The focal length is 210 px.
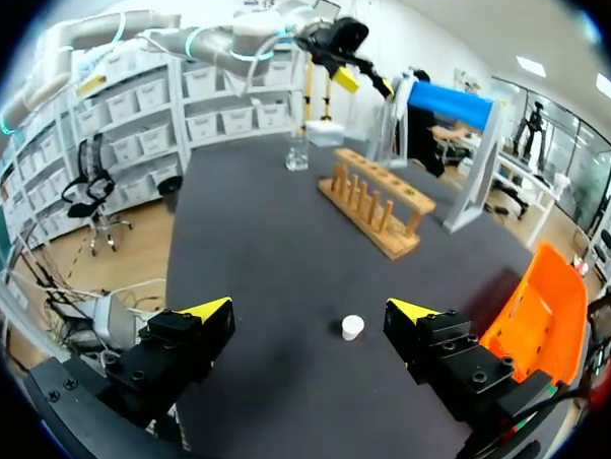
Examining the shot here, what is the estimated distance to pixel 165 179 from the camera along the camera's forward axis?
1.698 metres

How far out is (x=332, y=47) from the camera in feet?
0.884

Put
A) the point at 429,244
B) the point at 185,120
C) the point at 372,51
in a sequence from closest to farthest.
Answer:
the point at 429,244 → the point at 185,120 → the point at 372,51

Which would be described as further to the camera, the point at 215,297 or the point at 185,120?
the point at 185,120

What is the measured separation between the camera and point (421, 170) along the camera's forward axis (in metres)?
0.584

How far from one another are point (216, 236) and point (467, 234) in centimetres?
47.6

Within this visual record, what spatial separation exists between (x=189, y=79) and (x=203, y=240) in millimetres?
1748

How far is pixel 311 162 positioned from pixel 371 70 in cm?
31.8

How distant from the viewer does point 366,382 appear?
0.554 ft

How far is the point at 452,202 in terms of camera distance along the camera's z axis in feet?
1.431

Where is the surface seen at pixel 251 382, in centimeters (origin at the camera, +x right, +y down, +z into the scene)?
(-5.5, 15.3, 17.0)

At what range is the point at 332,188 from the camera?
0.428 m

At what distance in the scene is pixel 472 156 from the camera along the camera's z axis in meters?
2.797

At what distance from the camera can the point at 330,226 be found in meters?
0.362

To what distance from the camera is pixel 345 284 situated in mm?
269

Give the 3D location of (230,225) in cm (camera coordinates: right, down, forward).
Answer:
(-13.1, -0.6, 36.1)

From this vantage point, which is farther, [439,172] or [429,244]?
[439,172]

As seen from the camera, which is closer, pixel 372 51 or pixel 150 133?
pixel 150 133

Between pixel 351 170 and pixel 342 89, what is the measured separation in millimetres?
2363

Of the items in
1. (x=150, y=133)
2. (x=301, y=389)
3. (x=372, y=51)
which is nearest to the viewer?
(x=301, y=389)

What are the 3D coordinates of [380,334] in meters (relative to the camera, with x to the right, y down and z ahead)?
(0.084, 0.119, 0.212)

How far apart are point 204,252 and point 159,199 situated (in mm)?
2120

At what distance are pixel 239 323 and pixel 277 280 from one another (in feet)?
0.253
